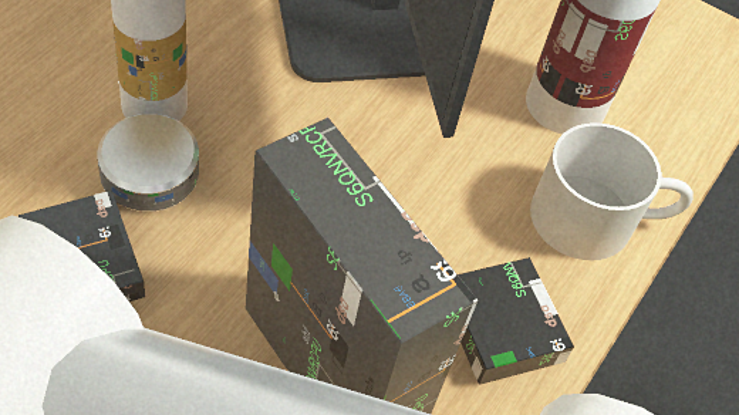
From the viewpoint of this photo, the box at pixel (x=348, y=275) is 63.7 cm away.
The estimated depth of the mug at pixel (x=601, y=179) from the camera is 96.0 cm.
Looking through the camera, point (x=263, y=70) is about 99.7 cm away.
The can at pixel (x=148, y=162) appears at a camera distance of 87.7 cm.
